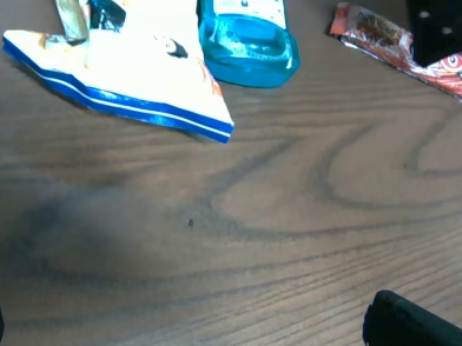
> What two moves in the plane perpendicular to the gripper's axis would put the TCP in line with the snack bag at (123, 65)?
left: 0.033 m, up: 0.034 m
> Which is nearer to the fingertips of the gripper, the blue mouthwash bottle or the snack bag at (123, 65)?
snack bag
